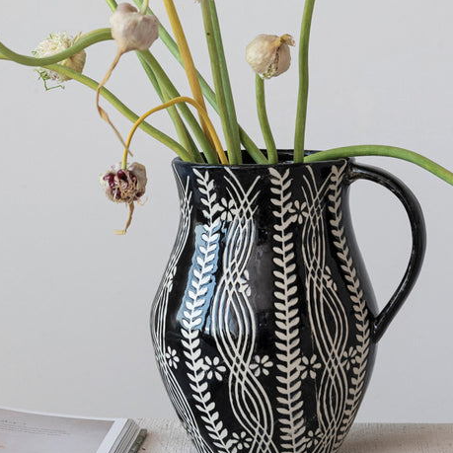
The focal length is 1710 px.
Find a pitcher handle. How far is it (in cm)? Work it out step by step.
Pixel: (414, 239)
Edges: (382, 335), (386, 171)
Apparent span = √((386 − 382)² + (335 − 171)²) = 164 px
True span ≈ 11.1 cm
Depth = focal length × true span / apparent span = 1710 × 11.1 / 164 = 115.7 cm
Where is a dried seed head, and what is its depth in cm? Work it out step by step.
Pixel: (125, 188)
Edges: (121, 235), (129, 163)
Apparent span = √((129 − 121)² + (235 − 163)²) = 72 px
True span ≈ 4.4 cm
Depth = focal length × true span / apparent span = 1710 × 4.4 / 72 = 104.5 cm
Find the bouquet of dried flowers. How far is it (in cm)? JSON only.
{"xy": [261, 52], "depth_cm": 106.2}
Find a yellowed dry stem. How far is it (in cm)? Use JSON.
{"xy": [180, 38], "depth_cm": 112.2}
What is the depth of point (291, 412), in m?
1.118
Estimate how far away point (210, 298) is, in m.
1.121
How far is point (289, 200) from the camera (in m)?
1.123
